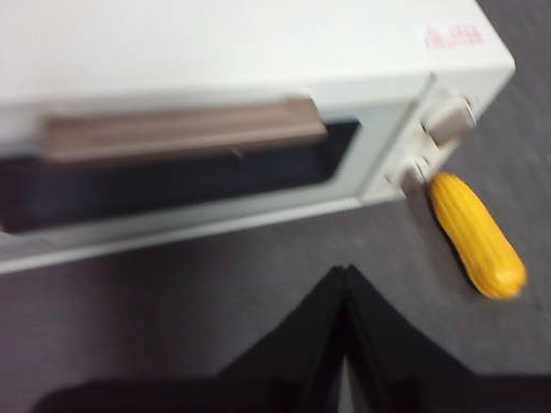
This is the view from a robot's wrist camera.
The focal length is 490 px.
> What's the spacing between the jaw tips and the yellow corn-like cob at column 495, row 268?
34.4cm
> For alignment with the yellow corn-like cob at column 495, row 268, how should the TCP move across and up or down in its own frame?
13.3cm to the right and 15.3cm down
